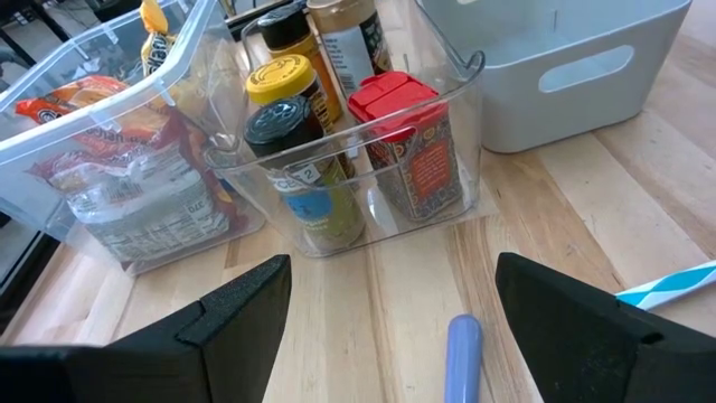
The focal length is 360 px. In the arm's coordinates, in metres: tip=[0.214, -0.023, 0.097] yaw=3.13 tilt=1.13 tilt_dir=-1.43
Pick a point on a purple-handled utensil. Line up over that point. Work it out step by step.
Purple-handled utensil: at (463, 356)
Spot straight below the gripper: (445, 381)
Error right in the picture: about 0.012 m
Error up in the picture: about 0.010 m
Picture right, in the arm's axes = (cos(yaw), sin(yaw)) = (cos(3.13), sin(3.13)) = (-1.000, 0.012)
Picture up, in the arm's axes = (-sin(yaw), cos(yaw)) = (-0.012, -1.000)
Move = error right * picture right + error up * picture up = 0.012 * (-1.000, 0.012) + 0.010 * (-0.012, -1.000) = (-0.012, -0.010) m
New position = tip + move = (0.214, -0.023) + (-0.012, -0.010) = (0.202, -0.033) m
Distance to move = sqrt((-0.012)^2 + (-0.010)^2) = 0.016 m
Lined up already (within 0.02 m)? 0.016 < 0.02, so yes
